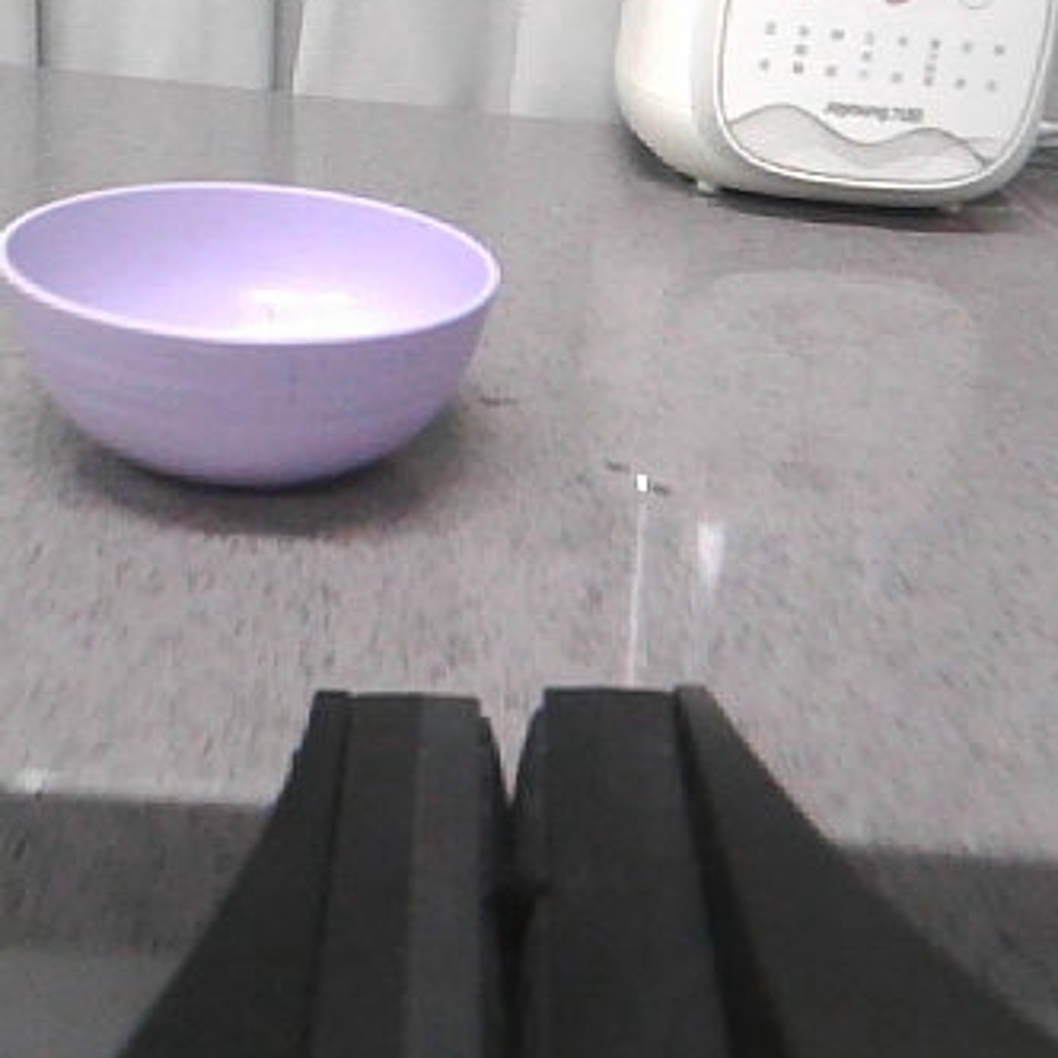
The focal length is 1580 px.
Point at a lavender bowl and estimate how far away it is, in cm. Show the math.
Location: (272, 371)
Edge pixels: (14, 313), (468, 354)
Size in the image = sqrt((468 - 14)**2 + (354 - 313)**2) = 456 px
Actual size ~ 11.5 cm
Depth = focal length * actual size / size in the image = 1580 * 11.5 / 456 = 39.8 cm
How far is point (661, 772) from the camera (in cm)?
10.5
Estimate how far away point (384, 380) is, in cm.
39.7
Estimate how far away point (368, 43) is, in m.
0.906
